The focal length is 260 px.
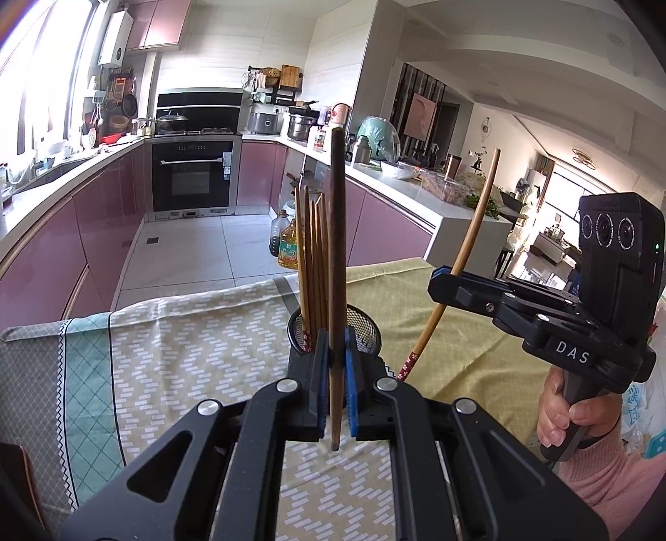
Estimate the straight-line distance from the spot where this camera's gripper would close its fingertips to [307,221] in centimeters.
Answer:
15.3

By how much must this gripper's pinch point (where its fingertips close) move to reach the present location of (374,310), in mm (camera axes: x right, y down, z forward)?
(66, 34, 293)

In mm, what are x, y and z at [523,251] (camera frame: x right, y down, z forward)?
(3678, -344, 3991)

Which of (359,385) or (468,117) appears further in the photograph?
(468,117)

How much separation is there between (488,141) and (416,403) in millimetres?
5489

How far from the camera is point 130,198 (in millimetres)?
1411

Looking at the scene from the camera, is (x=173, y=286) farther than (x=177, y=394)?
Yes

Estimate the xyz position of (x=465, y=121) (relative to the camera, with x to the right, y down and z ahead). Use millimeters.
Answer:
(2350, -2664, 3601)

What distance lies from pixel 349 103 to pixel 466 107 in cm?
339.3

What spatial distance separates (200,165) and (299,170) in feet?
3.053

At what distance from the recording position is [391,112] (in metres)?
3.005

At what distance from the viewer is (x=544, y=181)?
4.813 m

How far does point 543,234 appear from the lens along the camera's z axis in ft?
11.707

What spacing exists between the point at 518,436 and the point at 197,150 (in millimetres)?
2483

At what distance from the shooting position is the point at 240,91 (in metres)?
2.005

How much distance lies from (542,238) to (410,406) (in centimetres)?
514.6

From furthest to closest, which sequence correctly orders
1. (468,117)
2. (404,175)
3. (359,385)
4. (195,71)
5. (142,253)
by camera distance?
1. (468,117)
2. (195,71)
3. (142,253)
4. (404,175)
5. (359,385)

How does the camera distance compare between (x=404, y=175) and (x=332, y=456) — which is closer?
(x=332, y=456)

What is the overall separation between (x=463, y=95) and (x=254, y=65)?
3.492 m

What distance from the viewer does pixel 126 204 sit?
1344mm

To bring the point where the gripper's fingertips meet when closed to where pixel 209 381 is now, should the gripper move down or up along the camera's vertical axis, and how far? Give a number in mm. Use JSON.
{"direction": "down", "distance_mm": 95}

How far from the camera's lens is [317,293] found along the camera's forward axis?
0.254m

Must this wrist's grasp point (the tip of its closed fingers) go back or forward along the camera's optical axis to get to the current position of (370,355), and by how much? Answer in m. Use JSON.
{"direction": "back", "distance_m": 0.029}

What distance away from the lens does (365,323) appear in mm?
263

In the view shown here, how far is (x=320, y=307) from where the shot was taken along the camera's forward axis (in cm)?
25.7

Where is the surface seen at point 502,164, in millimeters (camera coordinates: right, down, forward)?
(3631, -2287, 4347)

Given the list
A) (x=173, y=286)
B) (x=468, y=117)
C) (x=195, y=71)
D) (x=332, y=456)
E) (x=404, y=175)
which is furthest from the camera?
(x=468, y=117)
